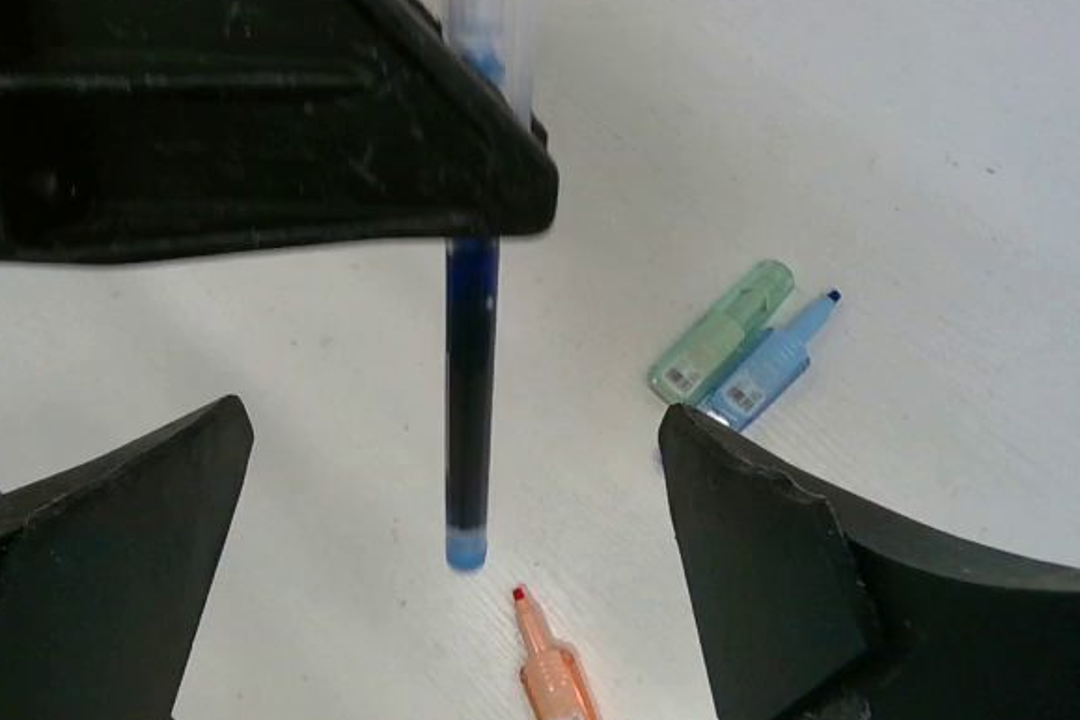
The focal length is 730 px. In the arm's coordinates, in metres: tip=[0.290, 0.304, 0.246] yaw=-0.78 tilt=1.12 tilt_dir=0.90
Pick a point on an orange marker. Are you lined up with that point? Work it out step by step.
Orange marker: pixel (551, 676)
Spot straight below the gripper: (571, 473)
Gap right in the image ≈ -0.010 m
Gap up in the image ≈ -0.094 m
Image right, in the arm's axes = (cos(yaw), sin(yaw)) = (cos(-0.78), sin(-0.78)) = (0.711, -0.703)
Image up, in the arm's axes = (-sin(yaw), cos(yaw)) = (0.703, 0.711)
Move = gap right × image right + gap up × image up = -0.010 × (0.711, -0.703) + (-0.094) × (0.703, 0.711) = (-0.073, -0.060) m
Target = tip + move = (0.290, 0.304) + (-0.073, -0.060) = (0.217, 0.244) m
Distance to move = √((-0.073)² + (-0.060)²) = 0.094 m
Lined up (within 0.02 m)? 0.094 ≥ 0.02, so no
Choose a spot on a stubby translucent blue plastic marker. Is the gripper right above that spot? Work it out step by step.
Stubby translucent blue plastic marker: pixel (778, 359)
Spot straight below the gripper: (571, 473)
Gap right in the image ≈ 0.099 m
Gap up in the image ≈ 0.052 m
Image right, in the arm's axes = (cos(yaw), sin(yaw)) = (cos(-0.78), sin(-0.78)) = (0.711, -0.703)
Image up, in the arm's axes = (-sin(yaw), cos(yaw)) = (0.703, 0.711)
Move = gap right × image right + gap up × image up = 0.099 × (0.711, -0.703) + 0.052 × (0.703, 0.711) = (0.107, -0.033) m
Target = tip + move = (0.290, 0.304) + (0.107, -0.033) = (0.397, 0.271) m
Distance to move = √(0.107² + (-0.033)²) = 0.112 m
Lined up (within 0.02 m)? 0.112 ≥ 0.02, so no
